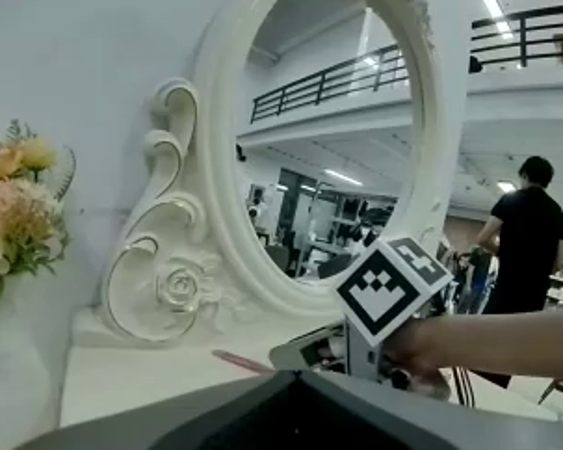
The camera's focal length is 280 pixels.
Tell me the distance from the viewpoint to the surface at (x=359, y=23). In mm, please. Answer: Approximately 462 mm
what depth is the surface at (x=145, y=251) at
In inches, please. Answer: Approximately 12.0 in
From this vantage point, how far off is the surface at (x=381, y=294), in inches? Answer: Approximately 8.2 in
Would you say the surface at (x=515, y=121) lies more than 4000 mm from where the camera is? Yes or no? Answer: No
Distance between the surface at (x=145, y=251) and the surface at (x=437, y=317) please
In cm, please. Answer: Approximately 31.1 cm
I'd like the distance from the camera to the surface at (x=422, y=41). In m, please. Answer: Approximately 0.497 m
